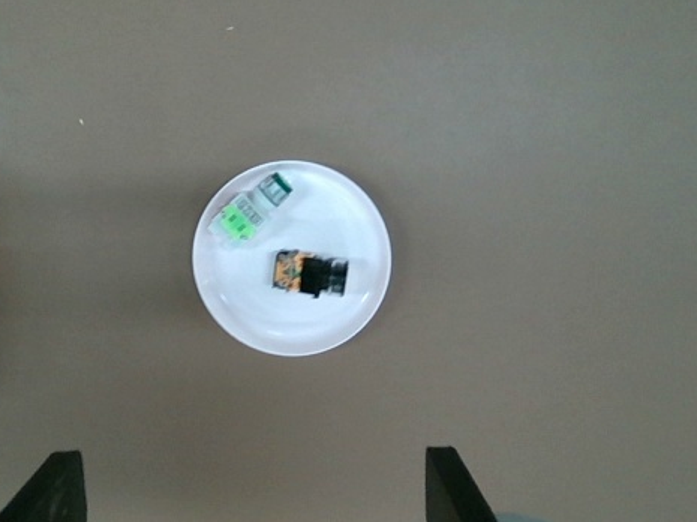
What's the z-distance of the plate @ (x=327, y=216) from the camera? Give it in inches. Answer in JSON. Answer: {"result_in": 21.5}
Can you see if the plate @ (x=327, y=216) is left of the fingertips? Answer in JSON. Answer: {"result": false}
